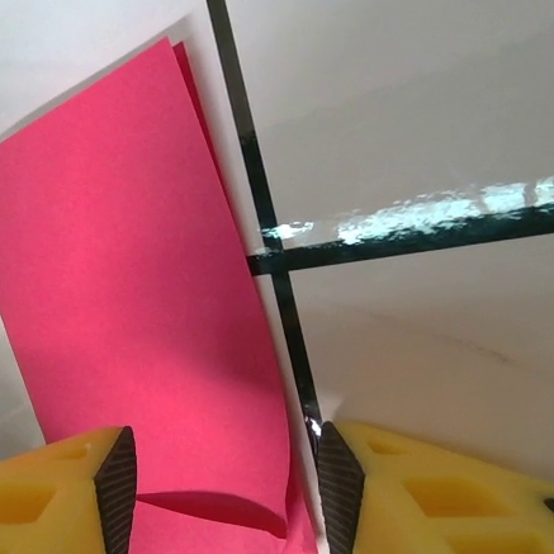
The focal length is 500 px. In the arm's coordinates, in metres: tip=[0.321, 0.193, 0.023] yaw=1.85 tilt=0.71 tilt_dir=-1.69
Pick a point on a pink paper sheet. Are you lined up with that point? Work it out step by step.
Pink paper sheet: at (103, 227)
Spot straight below the gripper: (261, 425)
Error right in the image ≈ -0.042 m
Error up in the image ≈ 0.037 m
Image right, in the arm's axes = (cos(yaw), sin(yaw)) = (cos(1.85), sin(1.85)) = (-0.276, 0.961)
Image up, in the arm's axes = (-sin(yaw), cos(yaw)) = (-0.961, -0.276)
Move = error right × image right + error up × image up = -0.042 × (-0.276, 0.961) + 0.037 × (-0.961, -0.276) = (-0.024, -0.051) m
Target = tip + move = (0.321, 0.193) + (-0.024, -0.051) = (0.297, 0.142) m
Distance to move = √((-0.024)² + (-0.051)²) = 0.056 m
Lined up (within 0.02 m)? 0.056 ≥ 0.02, so no
